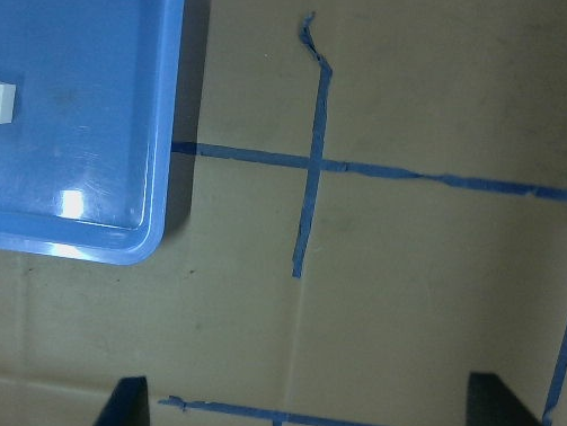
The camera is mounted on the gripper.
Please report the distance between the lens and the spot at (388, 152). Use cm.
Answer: The spot at (388, 152) sits about 42.7 cm away.
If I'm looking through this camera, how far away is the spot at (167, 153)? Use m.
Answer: Depth: 0.403 m.
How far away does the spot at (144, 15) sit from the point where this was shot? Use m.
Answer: The spot at (144, 15) sits about 0.409 m away.
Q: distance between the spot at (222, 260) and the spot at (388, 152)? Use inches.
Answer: Around 6.6 in.
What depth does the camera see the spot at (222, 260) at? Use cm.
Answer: I'd say 45.4 cm.
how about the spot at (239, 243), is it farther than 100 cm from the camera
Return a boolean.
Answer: False
